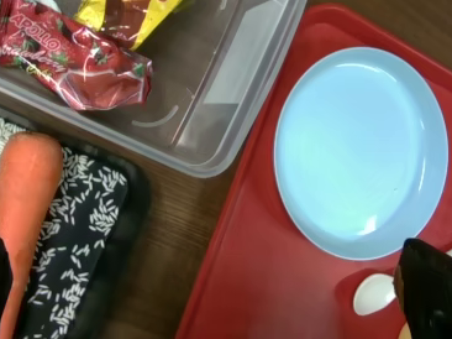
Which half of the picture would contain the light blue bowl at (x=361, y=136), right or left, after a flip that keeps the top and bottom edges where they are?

Left

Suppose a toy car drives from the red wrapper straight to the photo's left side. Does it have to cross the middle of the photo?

No

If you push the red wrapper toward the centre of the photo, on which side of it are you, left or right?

Left

